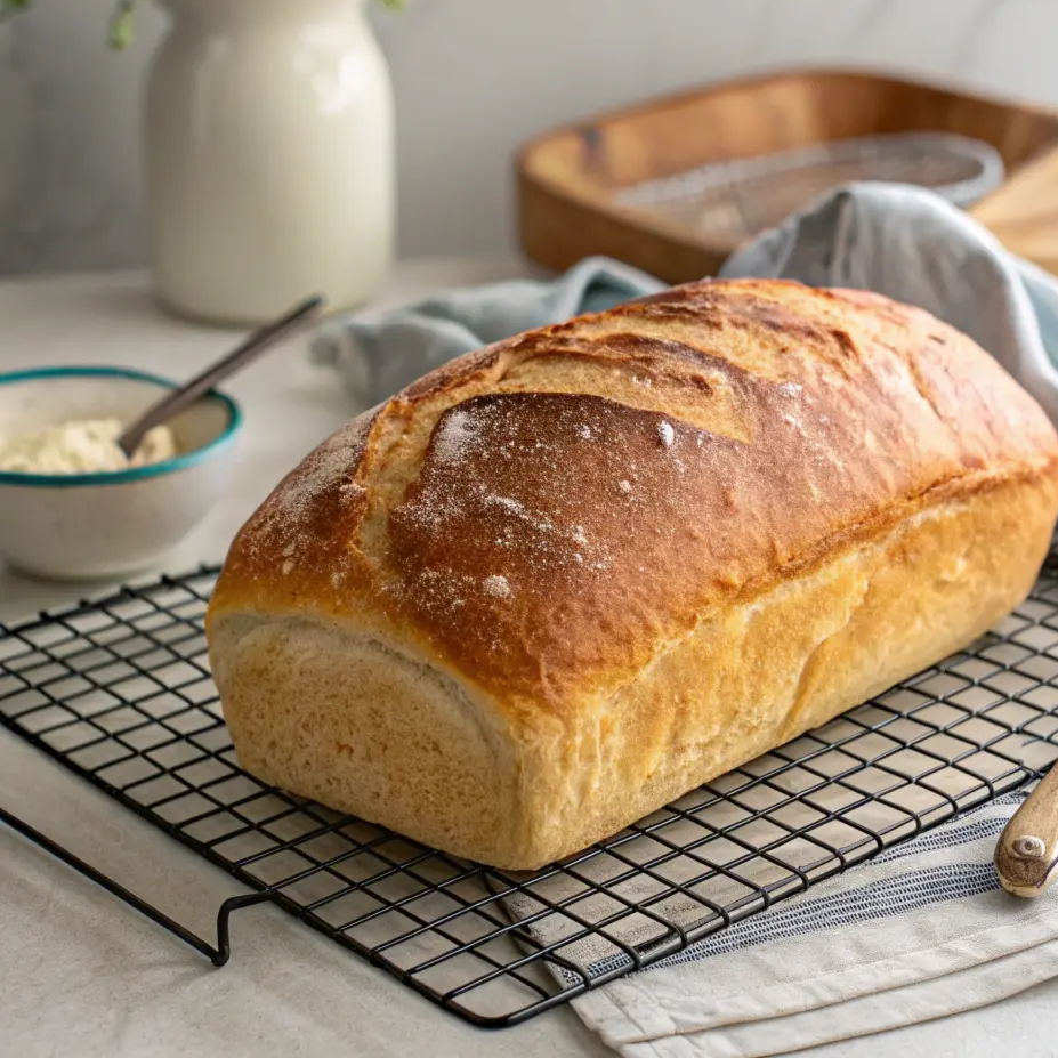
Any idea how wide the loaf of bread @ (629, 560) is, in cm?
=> 13.3
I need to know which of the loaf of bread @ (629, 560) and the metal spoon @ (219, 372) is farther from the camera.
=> metal spoon
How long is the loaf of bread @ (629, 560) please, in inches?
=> 9.5
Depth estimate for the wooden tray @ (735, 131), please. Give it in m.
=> 1.219
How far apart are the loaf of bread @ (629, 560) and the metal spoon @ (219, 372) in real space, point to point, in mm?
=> 216
